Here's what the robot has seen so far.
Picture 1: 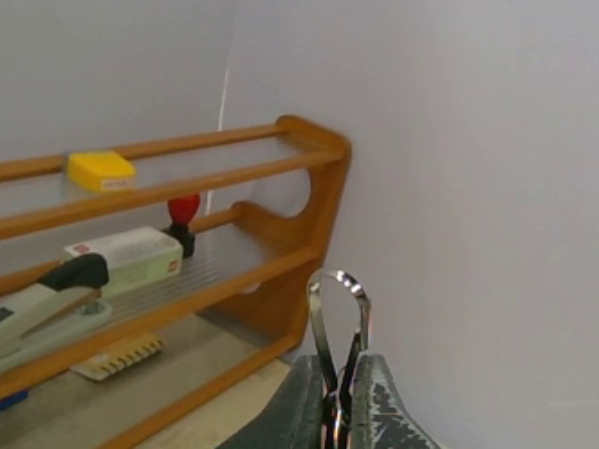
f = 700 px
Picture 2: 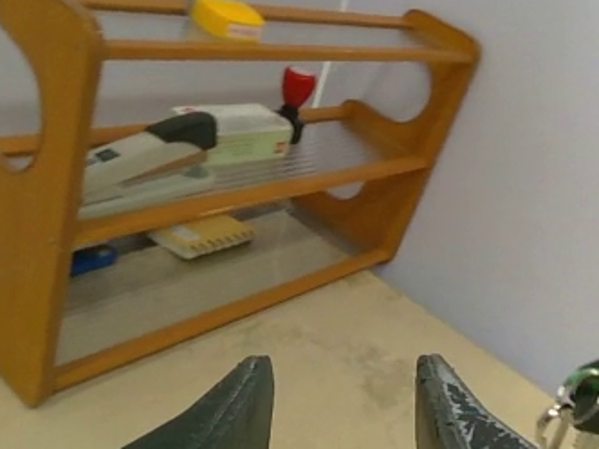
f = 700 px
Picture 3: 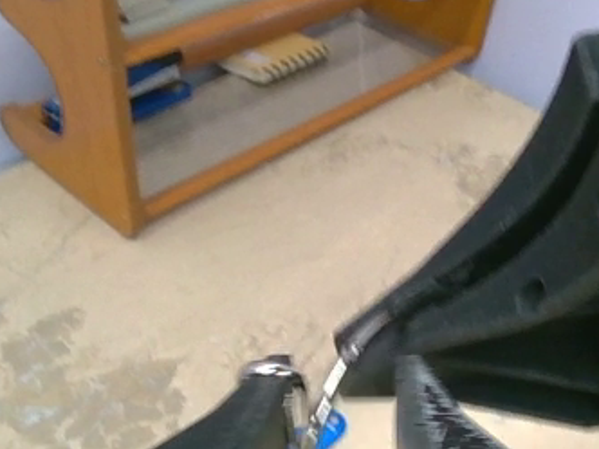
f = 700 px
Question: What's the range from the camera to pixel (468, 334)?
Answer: 16.9 centimetres.

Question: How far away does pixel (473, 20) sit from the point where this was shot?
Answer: 80.8 centimetres.

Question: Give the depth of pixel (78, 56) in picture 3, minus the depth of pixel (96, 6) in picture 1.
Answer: -24.0 centimetres.

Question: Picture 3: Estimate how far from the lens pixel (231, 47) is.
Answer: 79.4 centimetres.

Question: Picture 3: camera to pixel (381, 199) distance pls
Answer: 62.4 centimetres.

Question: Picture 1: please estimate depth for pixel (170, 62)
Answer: 84.7 centimetres.

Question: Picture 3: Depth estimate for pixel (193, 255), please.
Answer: 56.5 centimetres.

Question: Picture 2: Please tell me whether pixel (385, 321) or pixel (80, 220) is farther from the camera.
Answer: Pixel (385, 321).

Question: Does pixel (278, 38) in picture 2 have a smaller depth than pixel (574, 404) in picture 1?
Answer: Yes.

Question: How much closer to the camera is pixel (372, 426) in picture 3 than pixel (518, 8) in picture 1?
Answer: 26.0 centimetres.

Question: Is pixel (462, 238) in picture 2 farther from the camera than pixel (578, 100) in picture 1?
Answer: Yes.

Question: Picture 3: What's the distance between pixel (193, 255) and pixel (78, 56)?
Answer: 16.7 centimetres.

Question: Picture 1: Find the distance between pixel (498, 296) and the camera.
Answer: 78.7 centimetres.

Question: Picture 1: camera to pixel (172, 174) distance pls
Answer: 68.7 centimetres.

